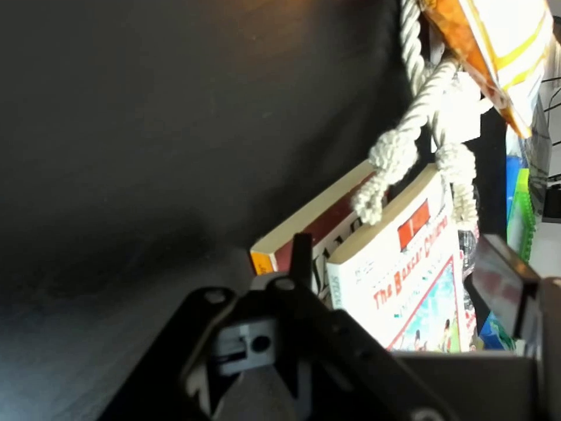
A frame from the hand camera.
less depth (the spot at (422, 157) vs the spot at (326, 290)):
the spot at (326, 290)
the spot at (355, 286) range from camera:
16.9 cm
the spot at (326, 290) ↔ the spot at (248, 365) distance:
8.8 cm
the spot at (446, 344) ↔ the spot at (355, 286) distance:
12.1 cm
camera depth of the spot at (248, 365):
11.8 cm
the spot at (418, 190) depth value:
21.2 cm
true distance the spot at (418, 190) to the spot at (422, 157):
11.2 cm
